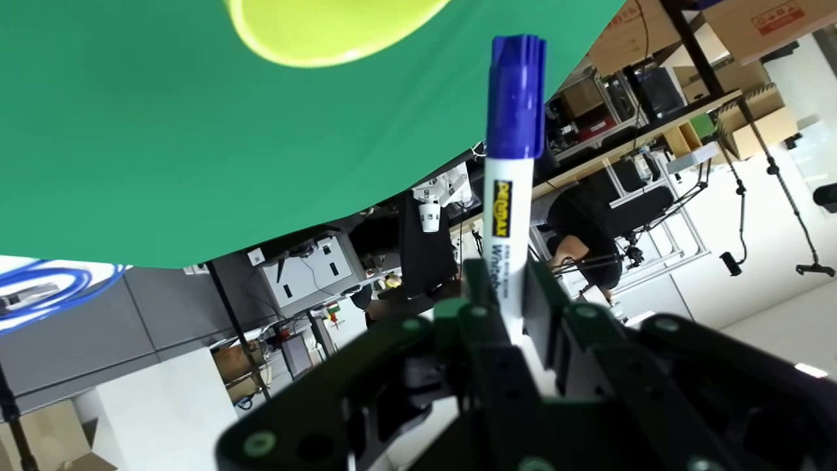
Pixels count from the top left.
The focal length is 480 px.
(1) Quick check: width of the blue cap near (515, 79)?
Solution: approx. 1.6 cm
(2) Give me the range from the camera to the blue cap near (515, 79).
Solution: approx. 14.4 cm
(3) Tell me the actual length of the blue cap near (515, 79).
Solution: approx. 3.6 cm
